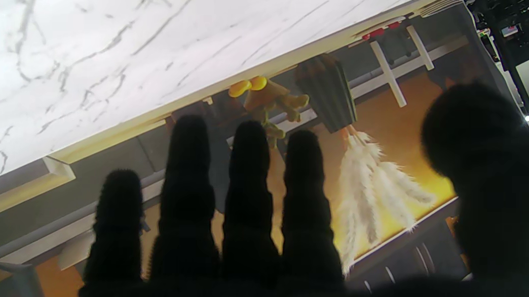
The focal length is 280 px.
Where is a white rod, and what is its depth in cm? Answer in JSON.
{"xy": [378, 52], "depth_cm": 72.2}
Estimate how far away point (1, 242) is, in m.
0.507
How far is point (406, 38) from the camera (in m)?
0.737
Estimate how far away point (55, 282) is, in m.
0.523
